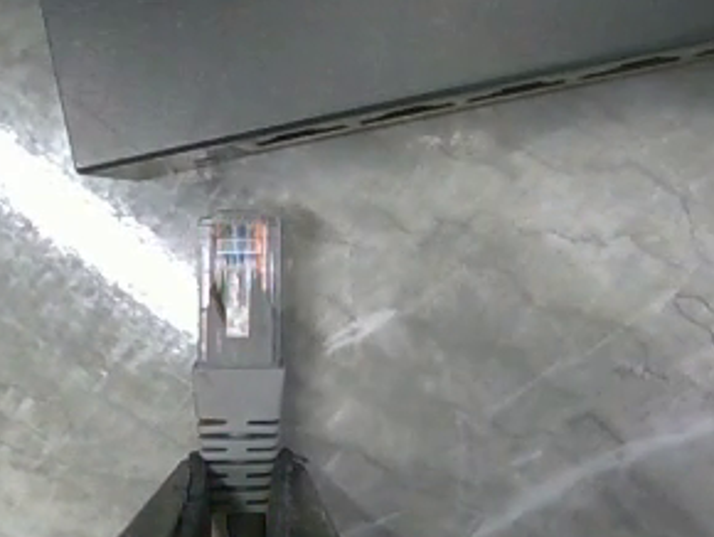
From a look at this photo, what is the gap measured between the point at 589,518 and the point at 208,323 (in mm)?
65

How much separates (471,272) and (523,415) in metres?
0.02

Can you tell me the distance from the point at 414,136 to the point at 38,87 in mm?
59

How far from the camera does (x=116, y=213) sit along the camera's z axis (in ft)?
0.49

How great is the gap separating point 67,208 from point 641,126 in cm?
8.6

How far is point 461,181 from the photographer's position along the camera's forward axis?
14.6 centimetres

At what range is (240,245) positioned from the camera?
137 millimetres

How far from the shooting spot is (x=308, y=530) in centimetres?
10.7

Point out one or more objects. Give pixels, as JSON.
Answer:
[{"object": "clear plug", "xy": [237, 274]}]

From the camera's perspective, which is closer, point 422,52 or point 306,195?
point 422,52

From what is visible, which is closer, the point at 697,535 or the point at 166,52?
the point at 166,52

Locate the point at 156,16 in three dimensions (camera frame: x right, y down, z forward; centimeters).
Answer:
(-2.5, -3.1, 12.3)

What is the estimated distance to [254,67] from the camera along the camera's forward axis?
123 mm

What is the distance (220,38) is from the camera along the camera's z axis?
123 millimetres

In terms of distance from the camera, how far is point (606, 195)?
5.69 inches

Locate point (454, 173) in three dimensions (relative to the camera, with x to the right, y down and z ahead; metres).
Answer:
(0.014, -0.014, 0.146)

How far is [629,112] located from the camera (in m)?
0.14
